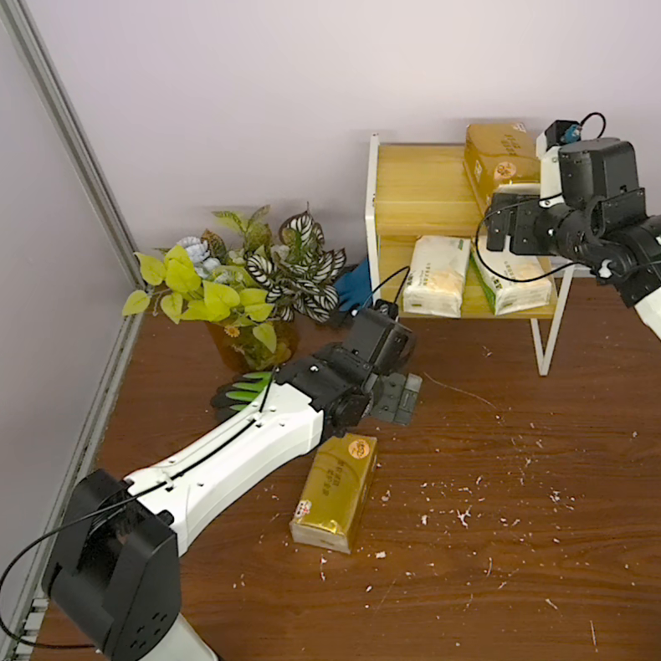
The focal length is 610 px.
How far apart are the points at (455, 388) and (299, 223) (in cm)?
38.6
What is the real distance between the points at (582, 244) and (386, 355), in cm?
23.5
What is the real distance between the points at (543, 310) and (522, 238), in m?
0.291
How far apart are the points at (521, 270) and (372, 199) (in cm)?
25.9
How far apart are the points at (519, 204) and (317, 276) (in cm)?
37.2
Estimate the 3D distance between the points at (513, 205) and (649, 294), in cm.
21.8
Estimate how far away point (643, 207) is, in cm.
56.5
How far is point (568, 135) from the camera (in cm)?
65.0
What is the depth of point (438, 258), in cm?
95.2
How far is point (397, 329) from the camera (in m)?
0.666
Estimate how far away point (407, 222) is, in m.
0.834
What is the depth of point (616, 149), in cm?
54.0
